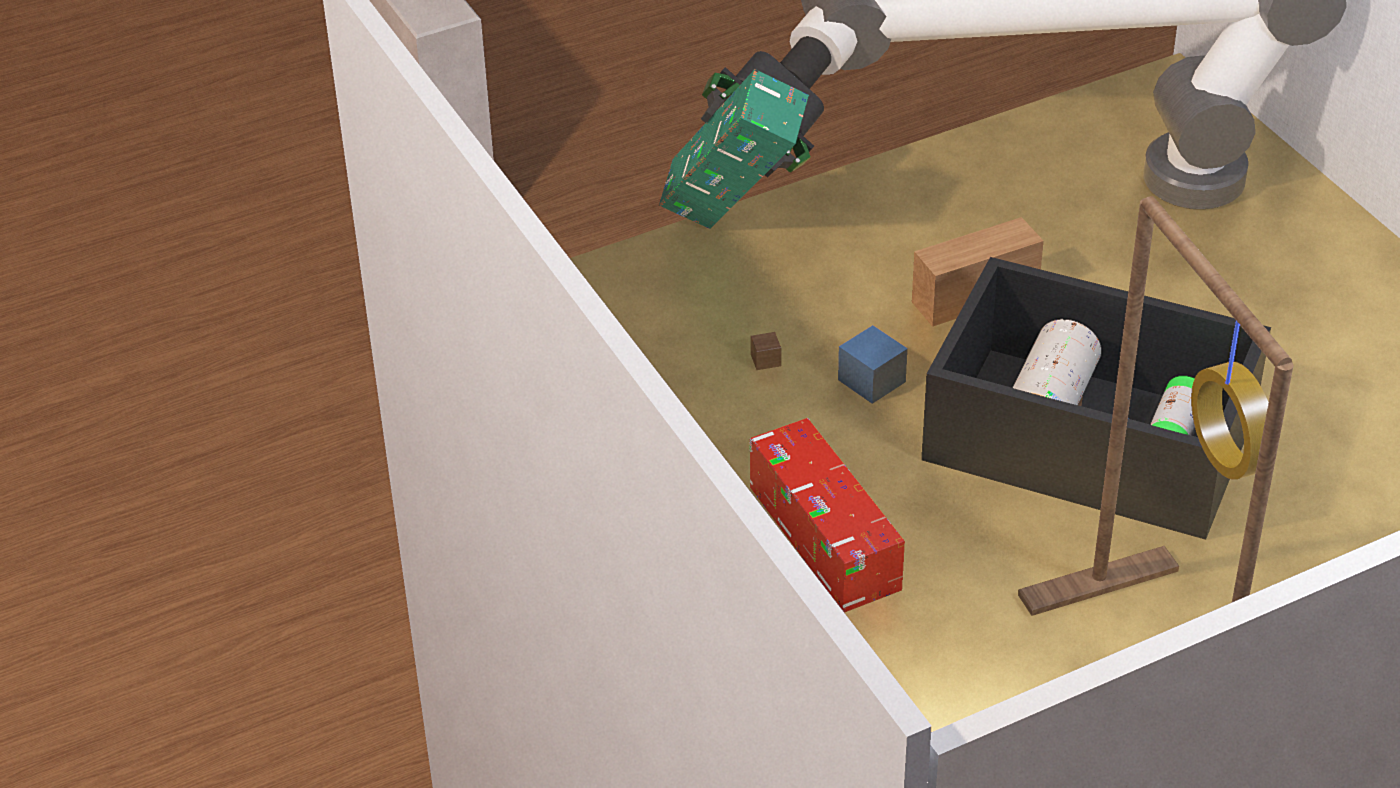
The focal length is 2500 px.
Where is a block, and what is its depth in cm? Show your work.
Pixel: (872, 364)
Endpoints: (842, 344), (901, 383)
Apparent span = sqrt((901 - 842)^2 + (383 - 344)^2) = 71 px
Real span: about 7.6 cm
Distance = focal length * real span / apparent span = 2500 * 7.6 / 71 = 267.6 cm
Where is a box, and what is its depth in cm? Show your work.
Pixel: (826, 515)
Endpoints: (766, 433), (887, 595)
Apparent span = sqrt((887 - 766)^2 + (595 - 433)^2) = 202 px
Real span: about 20.9 cm
Distance = focal length * real span / apparent span = 2500 * 20.9 / 202 = 258.7 cm
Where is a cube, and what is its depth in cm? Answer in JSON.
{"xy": [765, 350], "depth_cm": 266.7}
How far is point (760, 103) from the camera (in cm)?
266.6
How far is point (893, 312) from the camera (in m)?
2.752
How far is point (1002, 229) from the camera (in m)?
2.742
